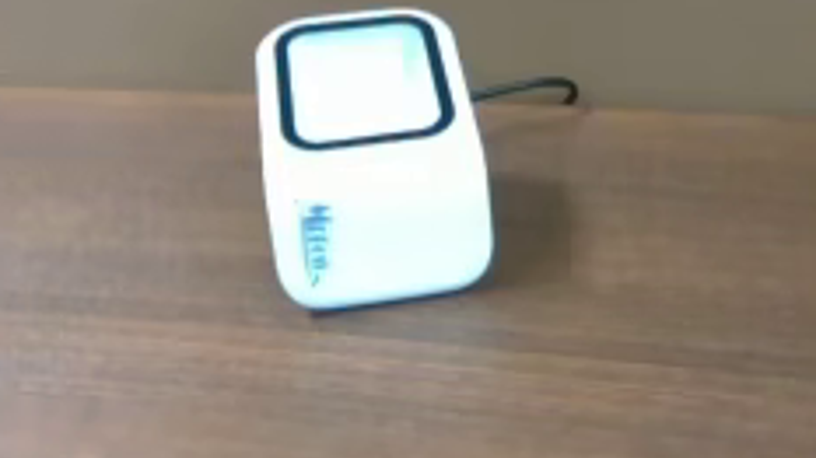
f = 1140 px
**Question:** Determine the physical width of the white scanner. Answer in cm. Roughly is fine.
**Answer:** I'd say 9 centimetres.

